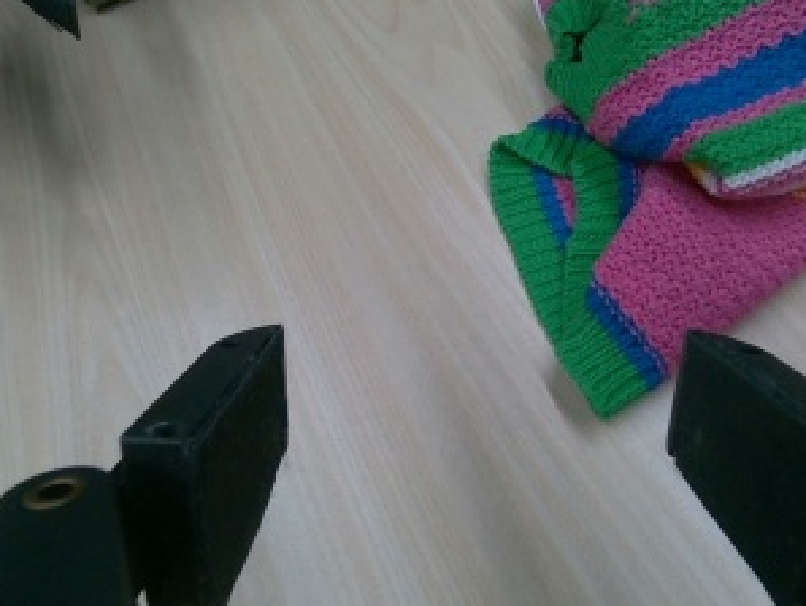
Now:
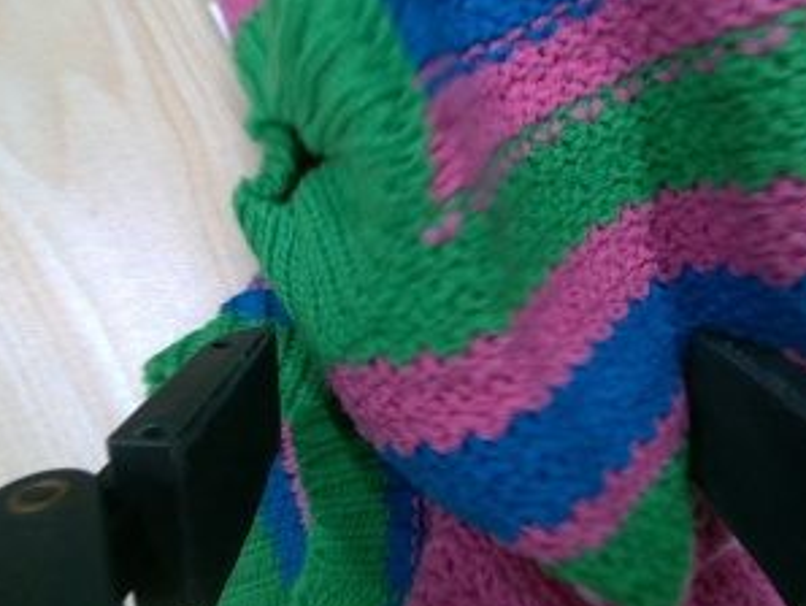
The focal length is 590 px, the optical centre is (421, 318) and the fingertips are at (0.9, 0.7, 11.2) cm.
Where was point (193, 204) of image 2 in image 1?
[504, 97]
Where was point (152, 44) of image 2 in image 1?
[480, 29]
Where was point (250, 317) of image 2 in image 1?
[543, 128]
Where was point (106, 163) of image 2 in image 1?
[457, 78]
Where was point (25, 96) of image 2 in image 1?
[413, 51]
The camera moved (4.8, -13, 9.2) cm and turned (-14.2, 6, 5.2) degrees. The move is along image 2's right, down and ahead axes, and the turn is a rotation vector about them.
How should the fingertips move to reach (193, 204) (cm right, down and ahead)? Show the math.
Same point in image 1: (504, 97)
Lens distortion: small
Without the rotation = (504, 97) rotated by (14.2, -6, -5.2) degrees = (418, -93)
Disparity in y = -93 − 204 = -297 px
Pixels from centre = -93 − 318 = -411 px
Depth = (focal length × move down − pixels from centre × move ahead) / disparity = (590 × (-13) − (-411) × 9.2) / (-297) = (-7670 − (-3781.2)) / (-297) = -3888.8 / (-297) = 13.1 cm
Right of the camera = (x − centre x) × depth / focal length = (193 − 421) × 13.1 / 590 = -5.1 cm
Down from the camera = (y − centre y) × depth / focal length = (204 − 318) × 13.1 / 590 = -2.5 cm
From the fingertips = (right, down, depth) − fingertips = (-5.1, -2.5, 13.1) − (0.9, 0.7, 11.2) = (-6.0, -3.2, 1.9) cm
Between the fingers? no
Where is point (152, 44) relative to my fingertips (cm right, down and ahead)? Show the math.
Same point in image 1: (480, 29)
Lens distortion: small
Without the rotation = (480, 29) rotated by (14.2, -6, -5.2) degrees = (384, -183)
Disparity in x = 384 − 152 = 232 px
Pixels from centre = 384 − 421 = -37 px
Depth = (focal length × move right − pixels from centre × move ahead) / disparity = (590 × 4.8 − (-37) × 9.2) / 232 = (2832 − (-340.4)) / 232 = 3172.4 / 232 = 13.7 cm
Right of the camera = (x − centre x) × depth / focal length = (152 − 421) × 13.7 / 590 = -6.2 cm
Down from the camera = (y − centre y) × depth / focal length = (44 − 318) × 13.7 / 590 = -6.4 cm
From the fingertips = (right, down, depth) − fingertips = (-6.2, -6.4, 13.7) − (0.9, 0.7, 11.2) = (-7.1, -7.1, 2.5) cm
Between the fingers? no
